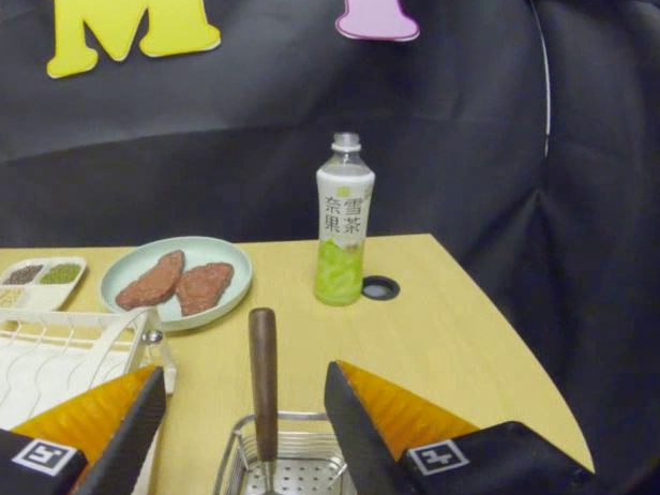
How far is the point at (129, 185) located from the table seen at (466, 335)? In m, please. 0.61 m.
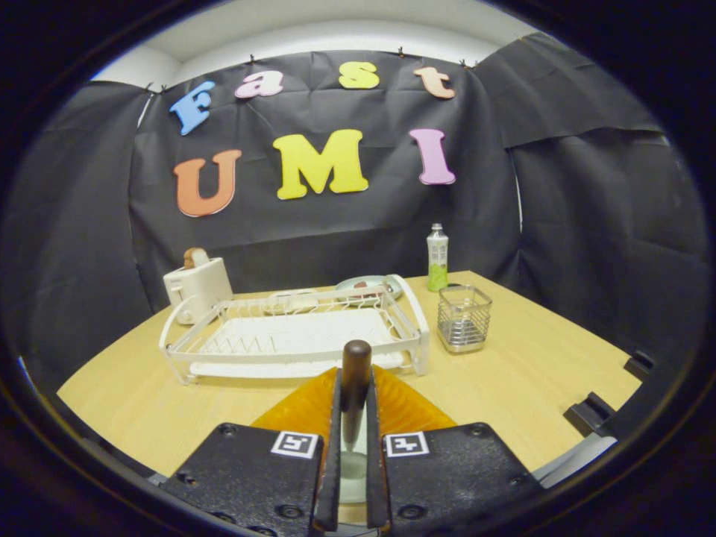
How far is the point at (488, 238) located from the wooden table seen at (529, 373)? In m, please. 0.82 m.
